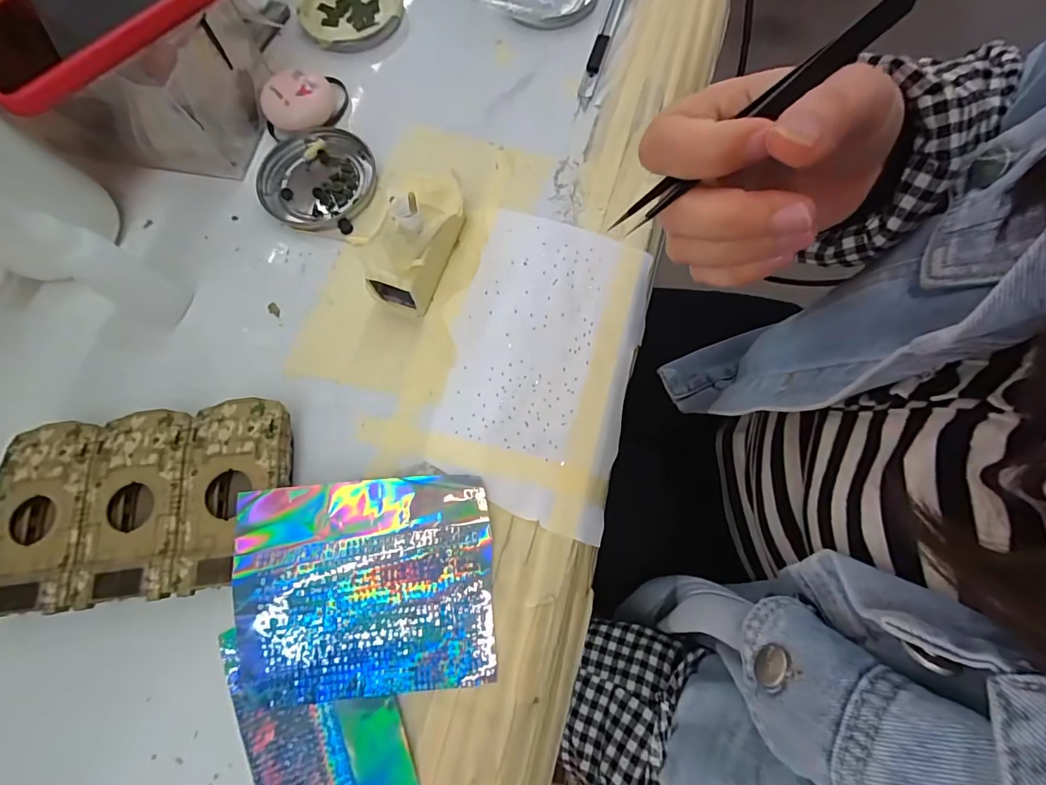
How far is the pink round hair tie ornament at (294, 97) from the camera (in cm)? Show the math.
Opposite edges: (259, 100), (338, 100)
Actual size: about 5.6 cm
Size in the image = 338 - 259 = 79 px
Focal length: about 460 px
Distance from the camera = focal length * actual size / size in the image = 460 * 5.6 / 79 = 32.6 cm
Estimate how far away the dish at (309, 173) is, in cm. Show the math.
Opposite edges: (255, 180), (377, 180)
Actual size: about 8.5 cm
Size in the image = 377 - 255 = 122 px
Distance from the camera = focal length * actual size / size in the image = 460 * 8.5 / 122 = 32.0 cm
